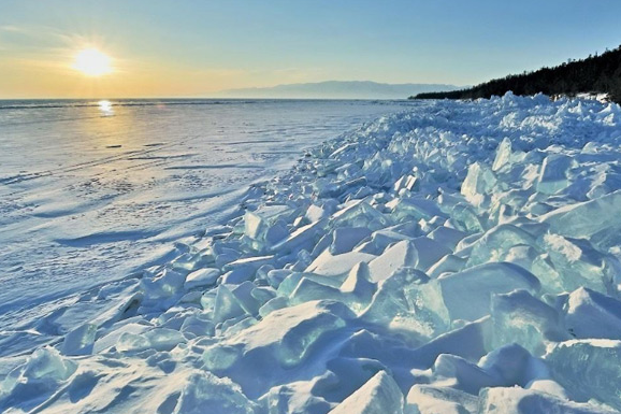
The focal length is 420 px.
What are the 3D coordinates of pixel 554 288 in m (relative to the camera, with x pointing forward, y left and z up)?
(1.72, -0.99, -0.33)

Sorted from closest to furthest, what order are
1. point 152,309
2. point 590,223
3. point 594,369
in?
1. point 594,369
2. point 590,223
3. point 152,309

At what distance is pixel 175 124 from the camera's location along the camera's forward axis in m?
20.2

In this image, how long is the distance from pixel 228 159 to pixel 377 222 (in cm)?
626

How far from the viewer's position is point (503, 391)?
3.49 ft

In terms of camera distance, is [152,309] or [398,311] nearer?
[398,311]

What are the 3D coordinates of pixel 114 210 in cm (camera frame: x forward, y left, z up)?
(518, 239, -4)

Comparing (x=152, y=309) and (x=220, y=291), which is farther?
(x=152, y=309)

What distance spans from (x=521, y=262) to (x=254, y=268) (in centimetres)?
181

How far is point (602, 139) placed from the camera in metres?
6.89

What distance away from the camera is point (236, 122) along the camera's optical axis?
835 inches

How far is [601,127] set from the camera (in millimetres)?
8048

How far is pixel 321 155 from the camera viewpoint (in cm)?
902

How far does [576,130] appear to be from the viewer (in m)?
8.00

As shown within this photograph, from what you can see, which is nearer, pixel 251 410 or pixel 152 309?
pixel 251 410

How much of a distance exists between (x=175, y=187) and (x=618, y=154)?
18.2ft

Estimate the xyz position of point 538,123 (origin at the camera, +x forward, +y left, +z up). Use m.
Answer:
(9.27, -5.00, 1.84)

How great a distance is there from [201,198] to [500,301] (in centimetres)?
485

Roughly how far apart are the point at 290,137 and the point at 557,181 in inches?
428

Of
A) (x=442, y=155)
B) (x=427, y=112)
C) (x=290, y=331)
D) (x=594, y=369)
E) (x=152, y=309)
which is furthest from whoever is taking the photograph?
(x=427, y=112)

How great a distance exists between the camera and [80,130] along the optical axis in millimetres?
17012

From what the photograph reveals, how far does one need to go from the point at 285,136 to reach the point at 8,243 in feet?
34.2

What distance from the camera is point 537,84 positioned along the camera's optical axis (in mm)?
44111
